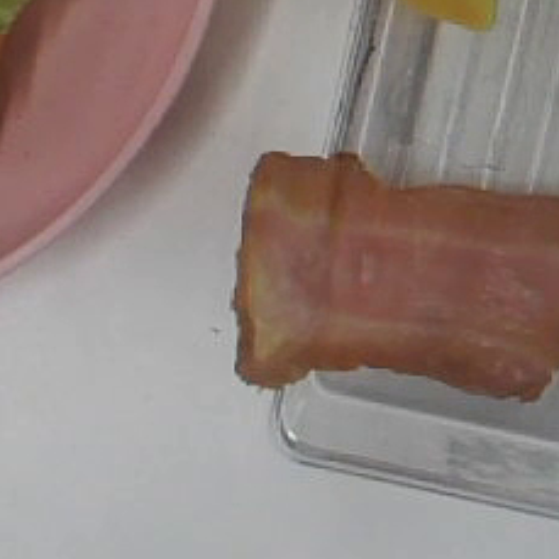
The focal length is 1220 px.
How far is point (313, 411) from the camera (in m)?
0.30
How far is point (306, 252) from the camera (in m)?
0.24
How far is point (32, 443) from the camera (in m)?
0.30
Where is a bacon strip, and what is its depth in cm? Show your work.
Position in the image: (467, 286)
Opposite edges: (420, 373), (431, 186)
Apparent size = sqrt((431 - 420)^2 + (373 - 186)^2) = 187 px
True size: about 4.5 cm
Depth = focal length * true size / apparent size = 1220 * 4.5 / 187 = 29.4 cm
